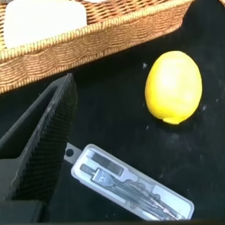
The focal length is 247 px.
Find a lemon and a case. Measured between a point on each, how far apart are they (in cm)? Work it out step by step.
Lemon: at (173, 88), depth ≈ 24.8 cm
Case: at (129, 187), depth ≈ 24.2 cm
Difference across the image ≈ 10.7 cm
Depth difference = 24.8 − 24.2 = 0.6 cm
Total distance = √(difference across the image² + depth difference²) = √(10.7² + 0.6²) = 10.7 cm
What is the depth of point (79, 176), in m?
0.23
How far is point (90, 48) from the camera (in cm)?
27.0
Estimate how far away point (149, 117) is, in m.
0.29
